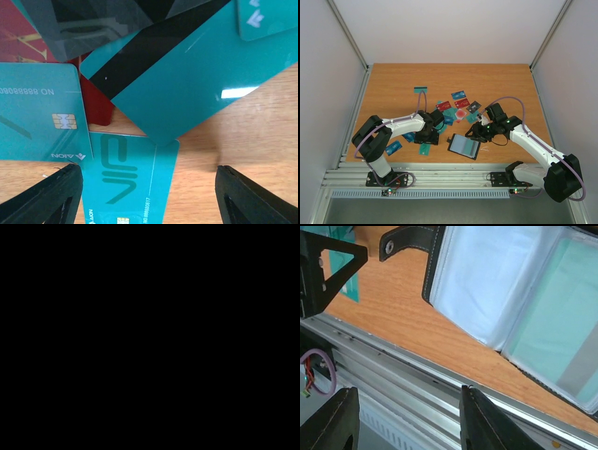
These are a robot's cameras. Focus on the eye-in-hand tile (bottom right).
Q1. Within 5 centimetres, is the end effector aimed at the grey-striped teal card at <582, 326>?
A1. No

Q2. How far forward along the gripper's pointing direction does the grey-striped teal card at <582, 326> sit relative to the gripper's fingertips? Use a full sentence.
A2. Moving straight along its axis, the tool tip reaches the level of the grey-striped teal card at <582, 326> after 61 millimetres.

